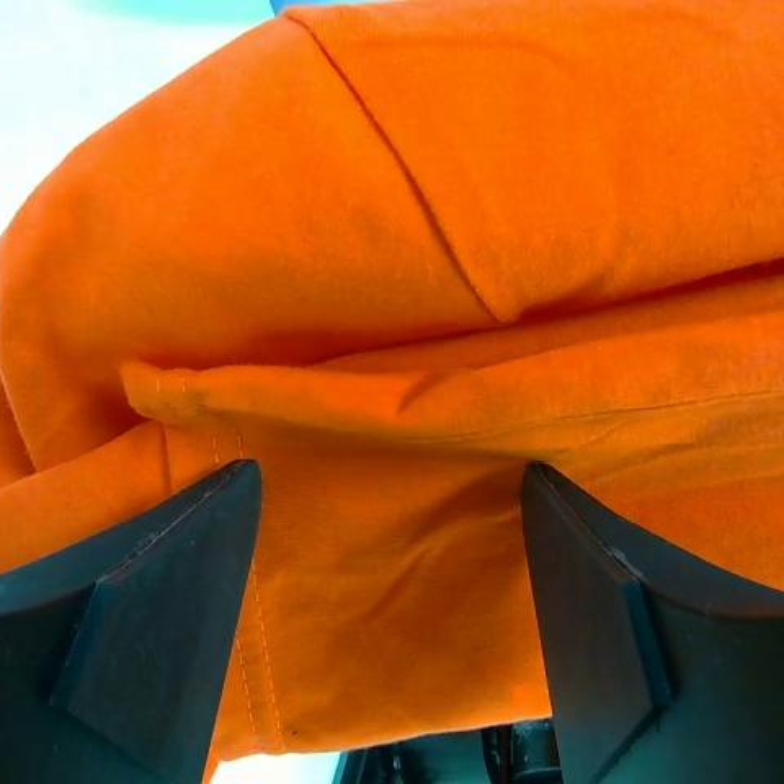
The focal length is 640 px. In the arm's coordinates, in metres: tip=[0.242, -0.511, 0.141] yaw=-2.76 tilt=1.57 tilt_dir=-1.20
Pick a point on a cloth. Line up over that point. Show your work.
Cloth: at (405, 252)
Where the gripper would land: (388, 474)
Error right in the image ≈ -0.051 m, after correcting for the viewing angle (in raw pixels, the point is right of the landing spot)
Error up in the image ≈ 0.009 m
Image right, in the arm's axes = (cos(yaw), sin(yaw)) = (cos(-2.76), sin(-2.76)) = (-0.928, -0.372)
Image up, in the arm's axes = (-sin(yaw), cos(yaw)) = (0.372, -0.928)
Move = error right × image right + error up × image up = -0.051 × (-0.928, -0.372) + 0.009 × (0.372, -0.928) = (0.051, 0.011) m
Target = tip + move = (0.242, -0.511) + (0.051, 0.011) = (0.293, -0.500) m
Distance to move = √(0.051² + 0.011²) = 0.052 m
Lined up already (within 0.02 m)? 0.052 ≥ 0.02, so no
